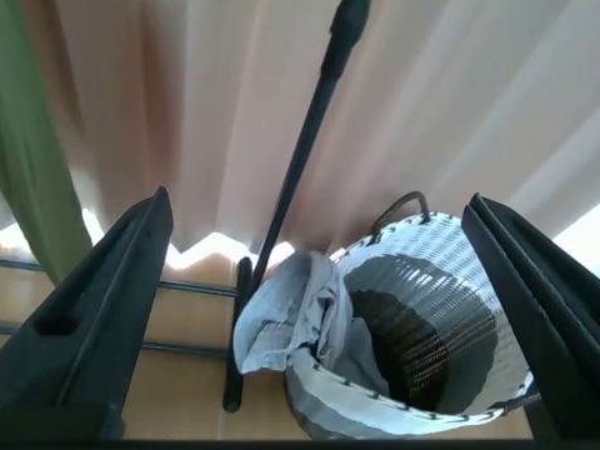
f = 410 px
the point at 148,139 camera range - 32.4in
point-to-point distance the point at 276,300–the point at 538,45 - 22.8in
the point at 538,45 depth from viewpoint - 25.8in
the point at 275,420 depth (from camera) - 36.4in
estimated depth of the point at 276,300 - 23.0in
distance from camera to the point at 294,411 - 35.6in
